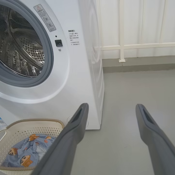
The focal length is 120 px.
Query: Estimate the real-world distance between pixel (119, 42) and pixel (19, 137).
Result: Somewhere around 42.6 inches.
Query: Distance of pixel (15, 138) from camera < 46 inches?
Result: Yes
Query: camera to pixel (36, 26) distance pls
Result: Approximately 16.0 inches.
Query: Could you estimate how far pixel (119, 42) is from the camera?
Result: Somewhere near 45.5 inches.
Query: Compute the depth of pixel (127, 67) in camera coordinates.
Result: 45.1 inches.
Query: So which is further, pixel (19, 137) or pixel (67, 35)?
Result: Pixel (19, 137), it's more distant.
